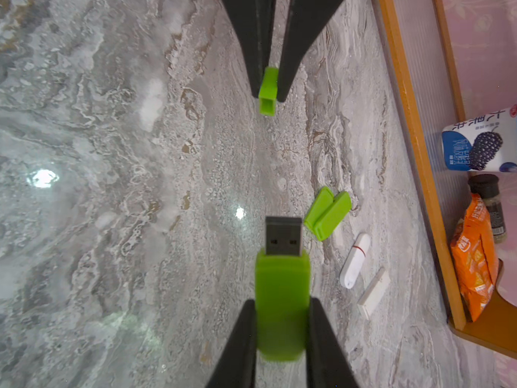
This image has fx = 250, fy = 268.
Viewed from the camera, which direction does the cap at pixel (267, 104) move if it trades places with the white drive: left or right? right
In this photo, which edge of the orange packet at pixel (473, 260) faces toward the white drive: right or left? left
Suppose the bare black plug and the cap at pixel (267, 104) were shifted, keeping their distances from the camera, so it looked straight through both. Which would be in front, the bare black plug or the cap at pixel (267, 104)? the bare black plug
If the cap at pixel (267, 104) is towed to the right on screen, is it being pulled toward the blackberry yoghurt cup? yes
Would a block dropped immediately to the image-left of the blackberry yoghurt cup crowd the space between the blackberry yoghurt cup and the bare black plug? yes
